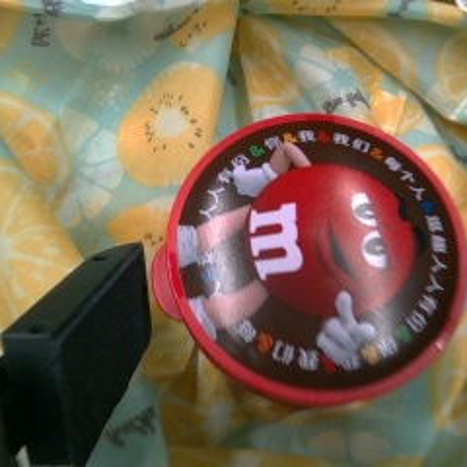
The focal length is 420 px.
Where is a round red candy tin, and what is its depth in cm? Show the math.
Location: (312, 267)
Opposite edges: (210, 154), (423, 367)
Span in the image = √((423 − 210)² + (367 − 154)²) = 301 px
Physical span ≈ 7.4 cm
Depth = focal length × physical span / span in the image = 420 × 7.4 / 301 = 10.3 cm
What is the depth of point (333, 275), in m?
0.11
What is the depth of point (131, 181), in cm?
14.8
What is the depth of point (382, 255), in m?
0.11
